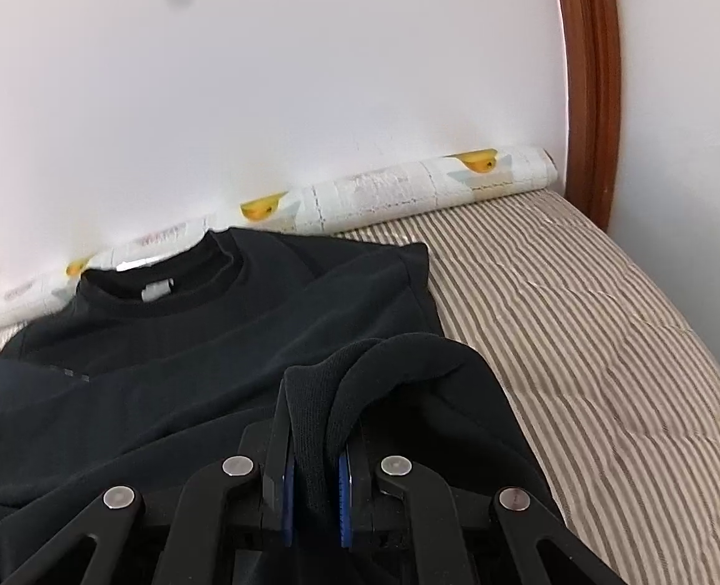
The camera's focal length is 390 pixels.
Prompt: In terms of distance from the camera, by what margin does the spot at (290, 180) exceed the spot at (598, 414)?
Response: 8.0 inches.

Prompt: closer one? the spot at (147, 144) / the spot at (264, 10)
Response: The spot at (264, 10).

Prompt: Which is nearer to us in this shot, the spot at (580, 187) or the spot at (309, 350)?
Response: The spot at (309, 350).

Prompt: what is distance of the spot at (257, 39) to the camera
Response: 12.5 inches.

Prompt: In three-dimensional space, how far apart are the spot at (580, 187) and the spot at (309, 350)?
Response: 18.1 inches.

